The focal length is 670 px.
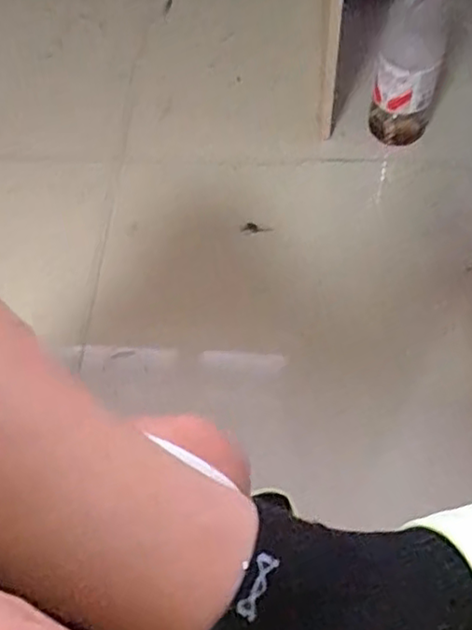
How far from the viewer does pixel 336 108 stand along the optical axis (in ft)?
3.64

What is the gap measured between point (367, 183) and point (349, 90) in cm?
14.7

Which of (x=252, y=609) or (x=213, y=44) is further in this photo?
(x=213, y=44)

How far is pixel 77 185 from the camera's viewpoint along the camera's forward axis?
1.09 meters

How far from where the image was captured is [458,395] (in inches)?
37.31

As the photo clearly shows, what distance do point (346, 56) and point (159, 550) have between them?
95.8 centimetres

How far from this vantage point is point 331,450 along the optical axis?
3.341ft

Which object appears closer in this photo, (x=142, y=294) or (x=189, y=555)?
(x=189, y=555)

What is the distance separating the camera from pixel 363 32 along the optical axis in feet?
3.40

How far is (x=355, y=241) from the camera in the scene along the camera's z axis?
1.10 metres

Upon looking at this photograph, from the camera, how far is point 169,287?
3.500 feet

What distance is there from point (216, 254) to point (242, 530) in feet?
2.64

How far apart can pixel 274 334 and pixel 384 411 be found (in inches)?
9.25

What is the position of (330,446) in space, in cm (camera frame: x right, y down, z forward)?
(14.4, 20.1, 101.8)

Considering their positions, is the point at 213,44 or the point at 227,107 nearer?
the point at 227,107

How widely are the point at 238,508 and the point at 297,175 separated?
89.7 centimetres

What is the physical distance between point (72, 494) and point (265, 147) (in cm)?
93.6

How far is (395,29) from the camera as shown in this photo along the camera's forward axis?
983mm

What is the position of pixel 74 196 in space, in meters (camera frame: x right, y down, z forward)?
(-0.260, -0.189, 1.089)

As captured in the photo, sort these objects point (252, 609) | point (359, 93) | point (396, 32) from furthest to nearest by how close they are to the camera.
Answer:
1. point (359, 93)
2. point (396, 32)
3. point (252, 609)

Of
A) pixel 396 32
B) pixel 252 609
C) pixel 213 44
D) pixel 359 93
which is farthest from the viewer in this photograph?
pixel 213 44

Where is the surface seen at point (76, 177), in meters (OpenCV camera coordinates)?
(-0.256, -0.220, 1.096)

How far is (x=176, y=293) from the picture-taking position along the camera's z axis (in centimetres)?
107.9
